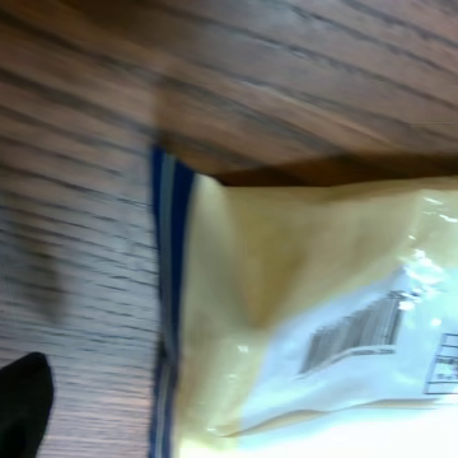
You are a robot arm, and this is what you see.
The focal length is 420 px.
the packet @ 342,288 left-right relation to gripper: Right
